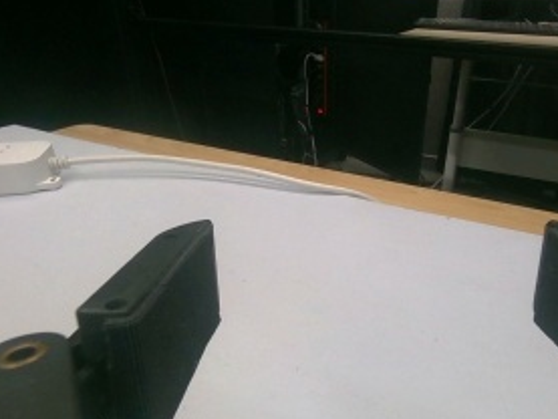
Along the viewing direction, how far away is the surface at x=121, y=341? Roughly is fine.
6cm

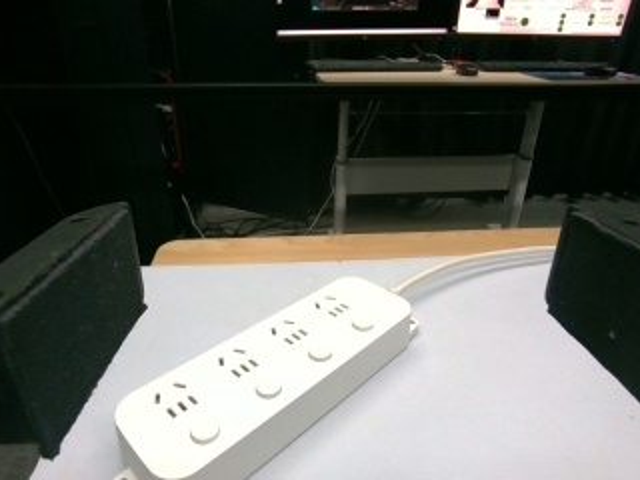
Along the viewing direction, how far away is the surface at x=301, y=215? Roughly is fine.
211cm

